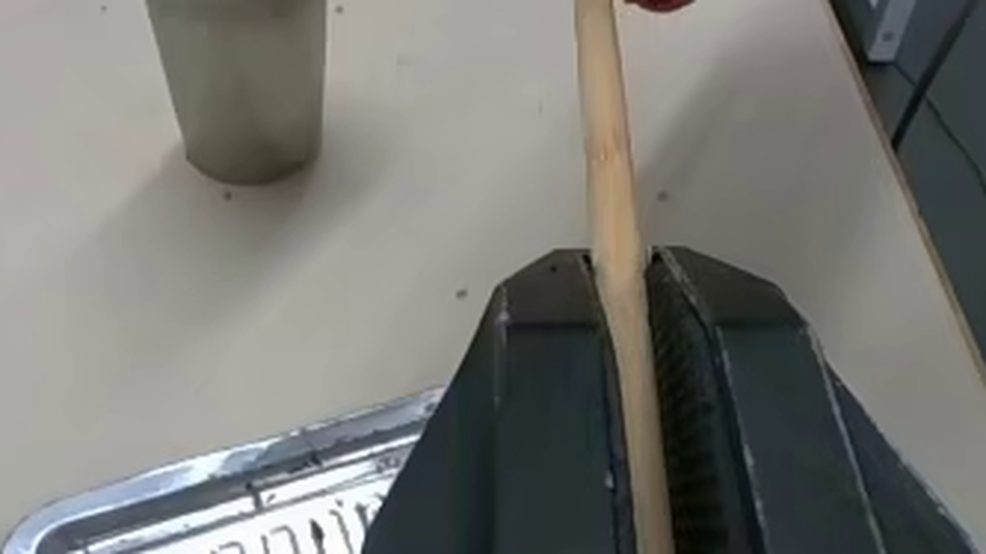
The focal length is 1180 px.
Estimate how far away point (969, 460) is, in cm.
31.4
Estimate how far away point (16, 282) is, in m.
0.35
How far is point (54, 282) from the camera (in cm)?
34.8
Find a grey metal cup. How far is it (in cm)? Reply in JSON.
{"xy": [247, 31], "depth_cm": 34.3}
